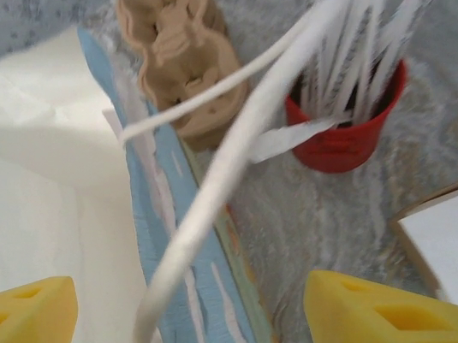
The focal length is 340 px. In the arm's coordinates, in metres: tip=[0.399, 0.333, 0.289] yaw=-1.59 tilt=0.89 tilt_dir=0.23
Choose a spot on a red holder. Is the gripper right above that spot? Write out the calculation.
Red holder: at (340, 149)
Going straight down, the gripper lands at: (271, 299)
Error right in the picture ≈ 0.077 m
Error up in the picture ≈ 0.112 m
Picture right, in the arm's axes = (cos(yaw), sin(yaw)) = (cos(-1.59), sin(-1.59)) = (-0.019, -1.000)
Picture up, in the arm's axes = (-sin(yaw), cos(yaw)) = (1.000, -0.019)
Move = error right × picture right + error up × picture up = 0.077 × (-0.019, -1.000) + 0.112 × (1.000, -0.019) = (0.111, -0.079) m
New position = tip + move = (0.399, 0.333) + (0.111, -0.079) = (0.510, 0.254) m
Distance to move = √(0.111² + (-0.079)²) = 0.136 m
Lined up (within 0.02 m)? 0.136 ≥ 0.02, so no
